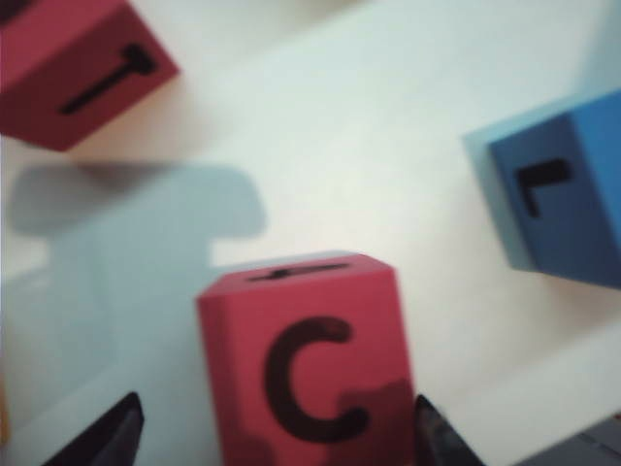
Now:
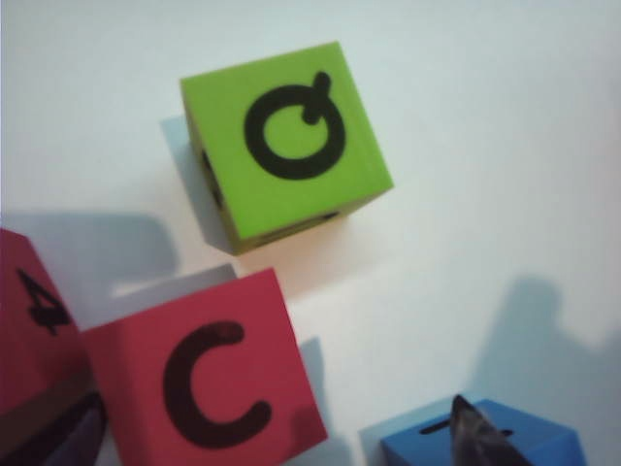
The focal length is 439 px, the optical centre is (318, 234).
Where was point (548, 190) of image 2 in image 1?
out of view
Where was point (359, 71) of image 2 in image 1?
out of view
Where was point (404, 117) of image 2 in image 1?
out of view
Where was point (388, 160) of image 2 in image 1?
out of view
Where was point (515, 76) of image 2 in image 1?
out of view
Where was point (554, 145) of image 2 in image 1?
out of view
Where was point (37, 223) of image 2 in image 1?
out of view
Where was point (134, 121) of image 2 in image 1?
out of view
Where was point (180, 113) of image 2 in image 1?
out of view
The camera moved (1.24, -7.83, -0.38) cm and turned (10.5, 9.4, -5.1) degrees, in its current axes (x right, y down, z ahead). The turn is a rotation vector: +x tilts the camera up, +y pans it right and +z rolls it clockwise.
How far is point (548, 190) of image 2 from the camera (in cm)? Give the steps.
Match in image 1: out of view, so can't triangulate
Depth ~ 21.1 cm
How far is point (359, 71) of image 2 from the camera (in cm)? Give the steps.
Match in image 1: out of view, so can't triangulate
Depth ~ 19.7 cm
